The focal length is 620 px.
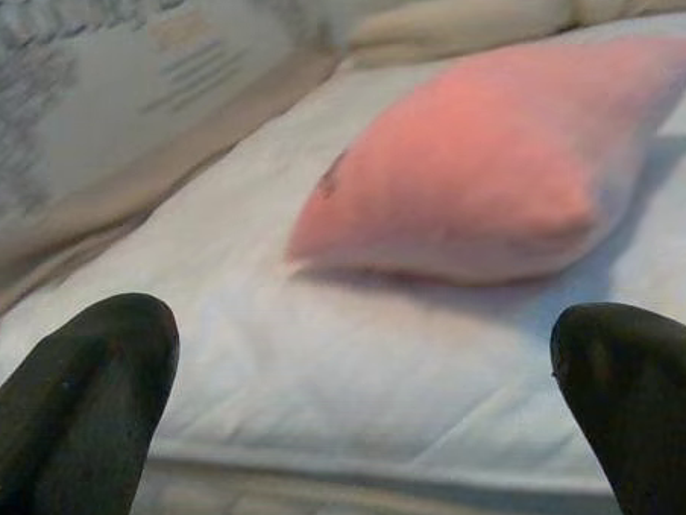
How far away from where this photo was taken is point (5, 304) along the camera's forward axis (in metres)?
0.71

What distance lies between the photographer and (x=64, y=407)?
0.07m

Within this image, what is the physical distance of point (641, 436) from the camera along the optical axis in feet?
0.27

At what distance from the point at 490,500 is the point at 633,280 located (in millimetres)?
194

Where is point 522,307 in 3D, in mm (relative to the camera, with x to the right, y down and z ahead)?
(135, 38, 471)

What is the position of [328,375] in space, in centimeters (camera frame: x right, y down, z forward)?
(-1.2, 9.6, 50.0)

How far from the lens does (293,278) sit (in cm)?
60.6

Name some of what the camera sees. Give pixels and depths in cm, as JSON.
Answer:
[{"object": "pillow", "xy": [500, 158], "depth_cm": 43.2}]

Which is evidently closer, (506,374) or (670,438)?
(670,438)

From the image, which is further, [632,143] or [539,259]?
[632,143]

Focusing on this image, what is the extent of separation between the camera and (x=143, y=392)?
0.09 meters

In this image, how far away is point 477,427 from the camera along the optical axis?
1.405ft

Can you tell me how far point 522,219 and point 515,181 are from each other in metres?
0.03

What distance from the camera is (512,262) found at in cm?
41.9

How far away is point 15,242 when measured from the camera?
0.74 meters

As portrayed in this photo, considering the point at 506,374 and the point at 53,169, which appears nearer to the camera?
the point at 506,374

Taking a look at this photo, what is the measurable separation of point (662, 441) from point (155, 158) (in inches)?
38.23

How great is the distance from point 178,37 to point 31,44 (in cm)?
30.9
